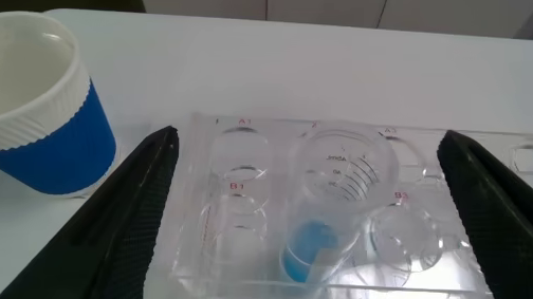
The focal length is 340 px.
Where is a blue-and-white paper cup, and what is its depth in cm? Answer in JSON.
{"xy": [24, 117], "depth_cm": 15.0}
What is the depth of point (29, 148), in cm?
16.7
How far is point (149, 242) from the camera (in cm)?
9.3
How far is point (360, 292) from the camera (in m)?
0.196
